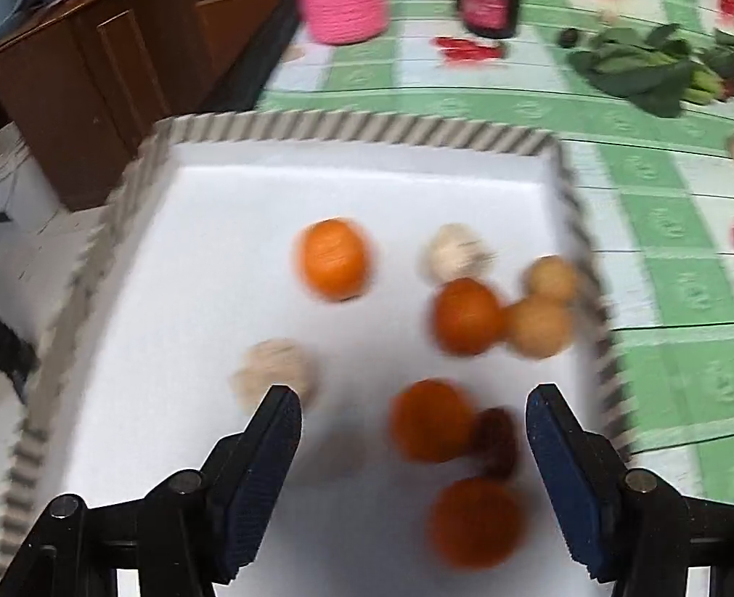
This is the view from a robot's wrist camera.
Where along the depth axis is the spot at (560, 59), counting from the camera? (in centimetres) 32.4 centimetres
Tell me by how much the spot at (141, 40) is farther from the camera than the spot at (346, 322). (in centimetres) 83.9 centimetres
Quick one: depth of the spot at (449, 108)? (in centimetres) 28.7 centimetres
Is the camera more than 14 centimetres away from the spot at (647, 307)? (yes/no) yes
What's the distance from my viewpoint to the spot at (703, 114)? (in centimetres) 27.5 centimetres
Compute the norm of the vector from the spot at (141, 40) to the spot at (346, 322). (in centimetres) 130.9 centimetres
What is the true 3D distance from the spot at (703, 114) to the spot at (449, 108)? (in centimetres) 22.8 centimetres
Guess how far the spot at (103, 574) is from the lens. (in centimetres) 6.2 centimetres
